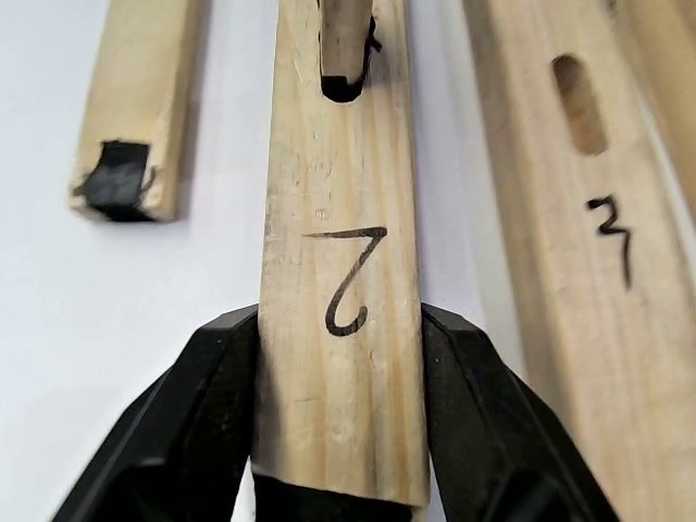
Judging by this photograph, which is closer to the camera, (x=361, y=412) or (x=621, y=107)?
(x=361, y=412)

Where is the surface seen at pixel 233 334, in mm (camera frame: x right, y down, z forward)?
(-25, 11, 73)

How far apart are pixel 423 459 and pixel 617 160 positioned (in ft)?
0.370

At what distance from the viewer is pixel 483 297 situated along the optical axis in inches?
4.64

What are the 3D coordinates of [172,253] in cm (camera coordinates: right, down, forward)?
(-6.1, -1.1, 11.5)

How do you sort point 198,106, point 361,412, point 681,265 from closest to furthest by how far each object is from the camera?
point 361,412 < point 681,265 < point 198,106

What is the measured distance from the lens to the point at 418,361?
0.083 metres

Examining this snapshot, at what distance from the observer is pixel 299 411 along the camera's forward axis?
0.263 feet

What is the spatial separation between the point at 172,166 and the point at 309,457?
0.103 metres

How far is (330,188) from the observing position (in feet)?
0.315

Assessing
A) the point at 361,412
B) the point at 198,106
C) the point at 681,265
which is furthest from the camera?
the point at 198,106

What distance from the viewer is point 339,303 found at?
0.087m

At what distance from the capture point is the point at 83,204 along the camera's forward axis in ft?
0.349

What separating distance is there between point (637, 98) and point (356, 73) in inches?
3.98

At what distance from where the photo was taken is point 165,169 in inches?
4.40

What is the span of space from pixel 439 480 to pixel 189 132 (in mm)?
139

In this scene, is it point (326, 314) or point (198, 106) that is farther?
point (198, 106)

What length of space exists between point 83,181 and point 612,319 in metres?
0.169

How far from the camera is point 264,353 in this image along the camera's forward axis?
8.5cm

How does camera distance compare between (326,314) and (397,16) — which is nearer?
(326,314)

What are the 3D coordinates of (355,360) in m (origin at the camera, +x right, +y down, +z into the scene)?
(0.002, 0.019, 0.083)

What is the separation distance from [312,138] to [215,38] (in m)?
0.081

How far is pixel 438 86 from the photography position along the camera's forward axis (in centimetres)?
13.9
